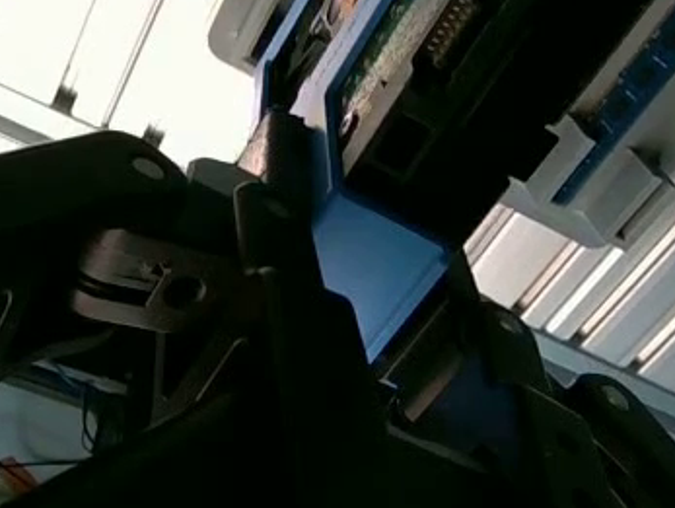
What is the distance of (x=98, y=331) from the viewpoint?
10.9 centimetres

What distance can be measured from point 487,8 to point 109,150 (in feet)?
0.20

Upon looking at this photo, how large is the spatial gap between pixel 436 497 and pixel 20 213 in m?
0.06

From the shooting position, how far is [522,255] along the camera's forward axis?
0.37 meters

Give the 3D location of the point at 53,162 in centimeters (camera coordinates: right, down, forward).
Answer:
(-3.8, -1.2, 10.0)

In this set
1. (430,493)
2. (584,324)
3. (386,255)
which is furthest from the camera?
(584,324)

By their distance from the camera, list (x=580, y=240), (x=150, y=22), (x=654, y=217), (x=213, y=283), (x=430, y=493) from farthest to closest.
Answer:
(x=580, y=240), (x=654, y=217), (x=150, y=22), (x=213, y=283), (x=430, y=493)

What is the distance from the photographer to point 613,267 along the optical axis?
0.38 meters

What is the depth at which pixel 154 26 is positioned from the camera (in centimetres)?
30.4

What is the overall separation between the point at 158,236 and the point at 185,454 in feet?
0.14

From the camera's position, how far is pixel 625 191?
1.095ft

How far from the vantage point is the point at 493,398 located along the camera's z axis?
0.10 metres

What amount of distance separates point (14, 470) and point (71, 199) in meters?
1.42

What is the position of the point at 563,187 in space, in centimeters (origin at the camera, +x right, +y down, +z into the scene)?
(9.2, -2.7, 32.2)

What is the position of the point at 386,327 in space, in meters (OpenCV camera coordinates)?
(0.009, 0.013, 0.141)

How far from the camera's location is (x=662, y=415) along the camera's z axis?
0.44 metres

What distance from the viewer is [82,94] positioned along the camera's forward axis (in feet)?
1.04

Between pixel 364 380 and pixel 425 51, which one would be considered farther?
pixel 425 51

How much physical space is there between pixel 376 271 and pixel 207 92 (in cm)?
20.7

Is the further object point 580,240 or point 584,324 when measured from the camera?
point 584,324

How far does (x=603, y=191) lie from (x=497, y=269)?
63 millimetres

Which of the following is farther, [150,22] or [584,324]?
[584,324]

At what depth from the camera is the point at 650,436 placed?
11.3 cm
